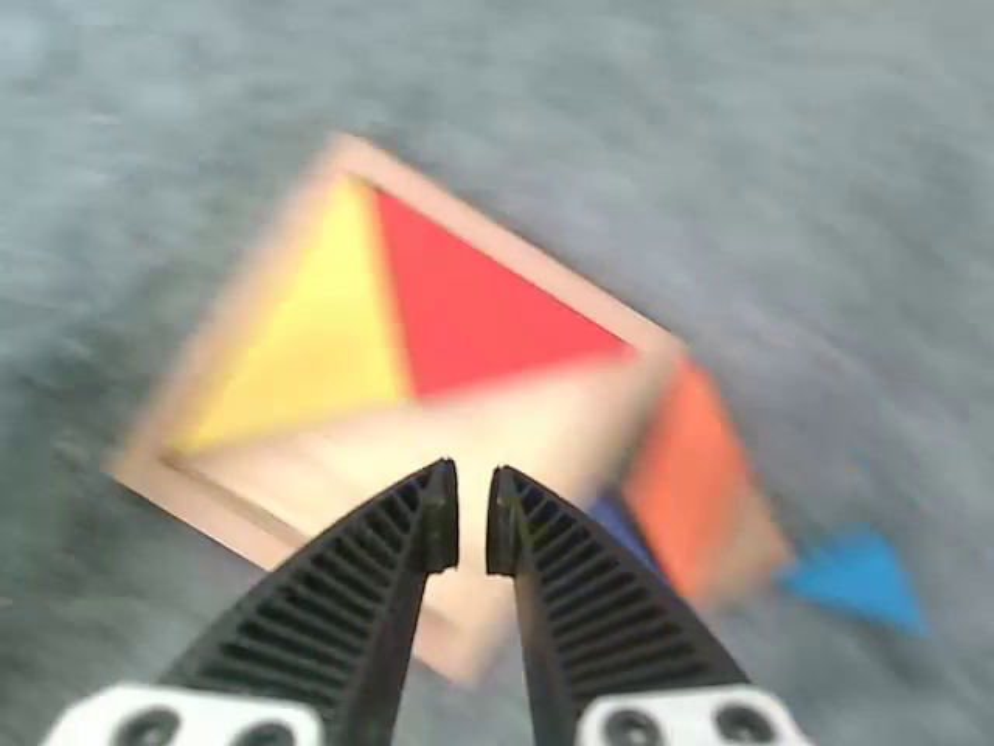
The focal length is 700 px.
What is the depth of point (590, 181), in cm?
22.7
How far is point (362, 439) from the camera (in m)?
0.22
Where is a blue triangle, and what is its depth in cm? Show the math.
Position in the image: (854, 580)
Edges: (849, 613), (874, 531)
Size in the image = √((874 − 849)² + (613 − 531)²) = 86 px
Real size ≈ 2.7 cm
Distance = focal length × real size ÷ size in the image = 700 × 2.7 ÷ 86 = 22.0 cm
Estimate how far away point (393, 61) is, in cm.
22.8
